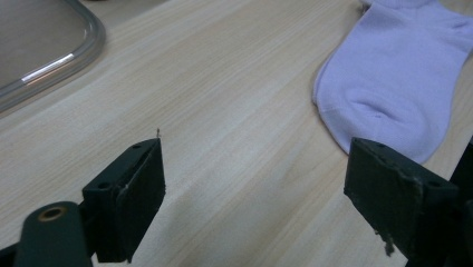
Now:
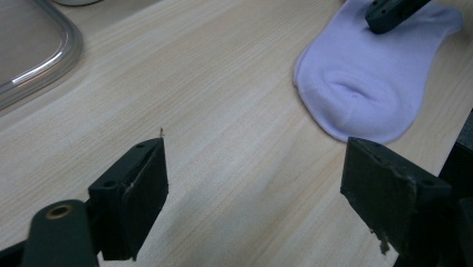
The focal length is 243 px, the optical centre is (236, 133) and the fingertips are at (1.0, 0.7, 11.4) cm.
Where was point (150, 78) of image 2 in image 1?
[170, 69]
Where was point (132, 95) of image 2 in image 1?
[153, 85]
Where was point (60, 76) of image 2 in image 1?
[85, 66]
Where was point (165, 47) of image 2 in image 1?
[185, 40]
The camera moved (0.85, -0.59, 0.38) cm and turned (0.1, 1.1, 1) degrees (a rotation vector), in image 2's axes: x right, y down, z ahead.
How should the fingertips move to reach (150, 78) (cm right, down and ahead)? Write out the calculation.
Same point in image 1: (170, 69)
Lens distortion: small
Corrected for the turn = (170, 69) rotated by (-0.1, -1.1, -1) degrees = (164, 70)
Disparity in x = 164 − 150 = 14 px
Pixels from centre = 164 − 236 = -72 px
Depth = (focal length × move right − pixels from centre × move ahead) / disparity = (243 × 0.85 − (-72) × 0.38) / 14 = (206.55 − (-27.36)) / 14 = 233.91 / 14 = 16.7 cm
Right of the camera = (x − centre x) × depth / focal length = (150 − 236) × 16.7 / 243 = -5.9 cm
Down from the camera = (y − centre y) × depth / focal length = (78 − 133) × 16.7 / 243 = -3.8 cm
From the fingertips = (right, down, depth) − fingertips = (-5.9, -3.8, 16.7) − (1.0, 0.7, 11.4) = (-6.9, -4.5, 5.3) cm
Between the fingers? no
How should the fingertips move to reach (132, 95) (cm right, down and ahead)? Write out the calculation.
Same point in image 1: (153, 85)
Lens distortion: small
Corrected for the turn = (153, 85) rotated by (-0.1, -1.1, -1) degrees = (147, 87)
Disparity in x = 147 − 132 = 15 px
Pixels from centre = 147 − 236 = -89 px
Depth = (focal length × move right − pixels from centre × move ahead) / disparity = (243 × 0.85 − (-89) × 0.38) / 15 = (206.55 − (-33.82)) / 15 = 240.37 / 15 = 16.0 cm
Right of the camera = (x − centre x) × depth / focal length = (132 − 236) × 16.0 / 243 = -6.8 cm
Down from the camera = (y − centre y) × depth / focal length = (95 − 133) × 16.0 / 243 = -2.5 cm
From the fingertips = (right, down, depth) − fingertips = (-6.8, -2.5, 16.0) − (1.0, 0.7, 11.4) = (-7.8, -3.2, 4.6) cm
Between the fingers? no
